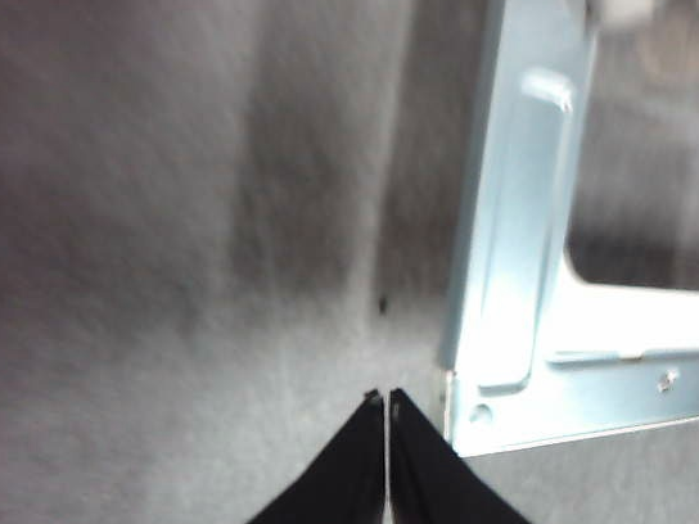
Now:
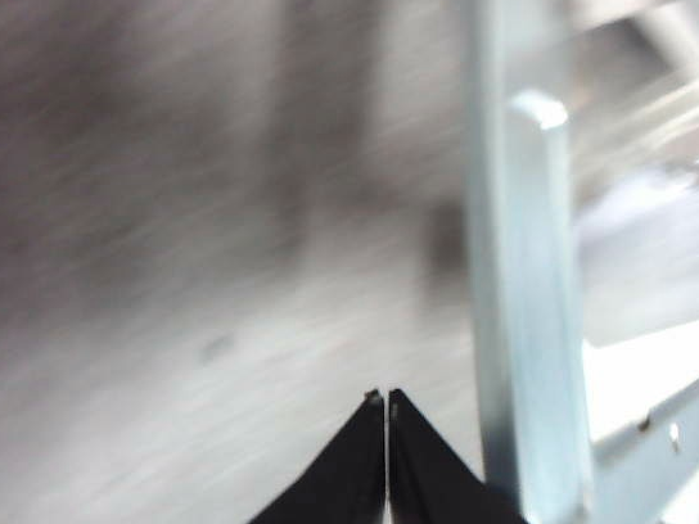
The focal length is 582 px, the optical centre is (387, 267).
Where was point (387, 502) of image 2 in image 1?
on the gripper
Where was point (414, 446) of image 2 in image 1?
on the gripper
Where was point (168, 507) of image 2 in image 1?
hidden
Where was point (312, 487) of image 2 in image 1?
on the gripper
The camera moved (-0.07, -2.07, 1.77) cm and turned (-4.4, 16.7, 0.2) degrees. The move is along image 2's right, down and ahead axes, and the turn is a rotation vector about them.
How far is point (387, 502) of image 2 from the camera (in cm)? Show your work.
In image 1: it moves with the camera, so can't triangulate
Depth by eye: about 10.5 cm
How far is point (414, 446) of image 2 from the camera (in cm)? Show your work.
In image 1: it moves with the camera, so can't triangulate
Depth by eye: about 9.3 cm
